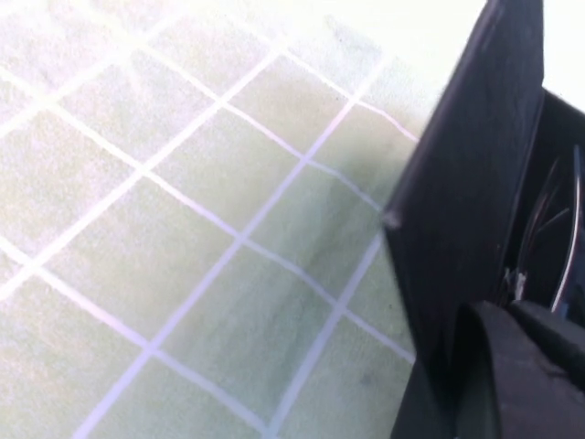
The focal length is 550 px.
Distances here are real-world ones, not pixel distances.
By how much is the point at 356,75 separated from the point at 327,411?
0.154m

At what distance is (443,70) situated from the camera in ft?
0.911

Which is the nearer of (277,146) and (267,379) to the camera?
(267,379)

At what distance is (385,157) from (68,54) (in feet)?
0.413

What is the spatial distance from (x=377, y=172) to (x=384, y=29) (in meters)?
0.099

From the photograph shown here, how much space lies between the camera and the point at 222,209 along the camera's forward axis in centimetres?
18.5

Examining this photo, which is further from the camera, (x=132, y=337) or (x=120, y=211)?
(x=120, y=211)

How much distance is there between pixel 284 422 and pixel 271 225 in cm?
6.5

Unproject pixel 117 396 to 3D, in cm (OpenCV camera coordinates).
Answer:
(-4.3, 4.2, 14.2)

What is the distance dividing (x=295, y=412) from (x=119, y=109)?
0.118m

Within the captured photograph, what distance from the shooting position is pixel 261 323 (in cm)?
16.6

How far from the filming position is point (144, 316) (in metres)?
0.156

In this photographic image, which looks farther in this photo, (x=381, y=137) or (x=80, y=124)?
(x=381, y=137)

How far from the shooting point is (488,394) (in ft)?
0.261

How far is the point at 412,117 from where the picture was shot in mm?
248

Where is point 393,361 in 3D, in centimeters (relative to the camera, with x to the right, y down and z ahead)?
(3.3, 4.1, 17.6)

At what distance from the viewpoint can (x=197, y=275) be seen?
16.8cm

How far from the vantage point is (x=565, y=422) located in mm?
71

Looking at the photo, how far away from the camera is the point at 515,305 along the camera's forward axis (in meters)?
0.110

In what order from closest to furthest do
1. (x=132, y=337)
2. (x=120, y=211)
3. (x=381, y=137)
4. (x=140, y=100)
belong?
(x=132, y=337) → (x=120, y=211) → (x=140, y=100) → (x=381, y=137)

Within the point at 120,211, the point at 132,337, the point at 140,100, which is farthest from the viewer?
the point at 140,100

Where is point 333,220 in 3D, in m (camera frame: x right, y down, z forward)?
(0.016, -0.004, 0.199)
